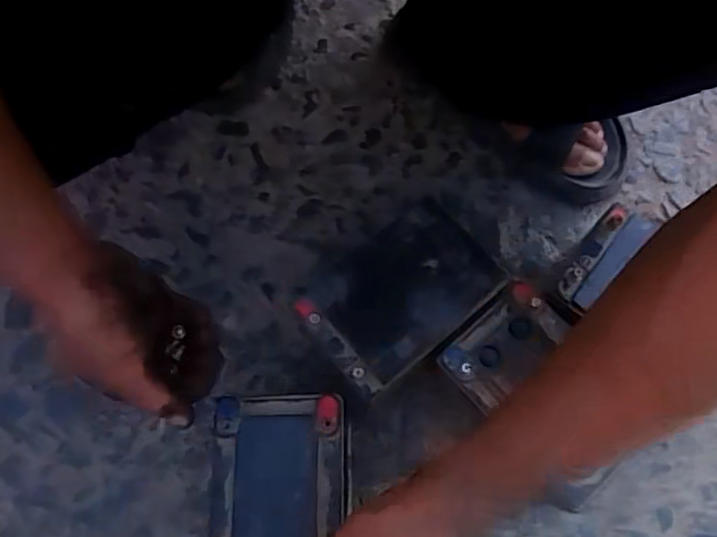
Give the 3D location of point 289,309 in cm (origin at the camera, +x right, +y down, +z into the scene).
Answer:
(-6.4, 3.8, 58.5)

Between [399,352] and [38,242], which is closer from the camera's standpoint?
[38,242]

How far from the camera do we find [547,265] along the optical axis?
0.59 meters

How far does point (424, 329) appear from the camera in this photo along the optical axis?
0.48 m

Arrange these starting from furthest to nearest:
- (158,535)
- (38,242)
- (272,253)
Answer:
(272,253), (158,535), (38,242)

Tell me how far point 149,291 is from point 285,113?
28.7cm

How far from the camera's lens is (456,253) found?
0.49 meters

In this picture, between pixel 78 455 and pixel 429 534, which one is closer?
pixel 429 534

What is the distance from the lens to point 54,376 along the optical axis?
0.58m

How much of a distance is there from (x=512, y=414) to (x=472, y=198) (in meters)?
0.33

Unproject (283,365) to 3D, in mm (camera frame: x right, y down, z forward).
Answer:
(-68, 89, 574)

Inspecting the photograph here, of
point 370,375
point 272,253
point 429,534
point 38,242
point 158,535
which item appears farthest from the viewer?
point 272,253

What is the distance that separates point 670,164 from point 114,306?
54.3 cm

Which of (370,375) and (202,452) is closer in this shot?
(370,375)

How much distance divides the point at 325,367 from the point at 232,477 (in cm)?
13.9

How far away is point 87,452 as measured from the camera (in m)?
0.56

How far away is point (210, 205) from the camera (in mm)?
616

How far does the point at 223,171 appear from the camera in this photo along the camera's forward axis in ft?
2.05

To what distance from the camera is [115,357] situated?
0.37m

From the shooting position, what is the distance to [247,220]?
610 mm

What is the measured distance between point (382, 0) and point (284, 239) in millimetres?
302

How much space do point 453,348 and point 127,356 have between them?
230 mm

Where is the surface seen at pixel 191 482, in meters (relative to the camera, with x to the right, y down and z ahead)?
(-0.145, 0.185, 0.548)
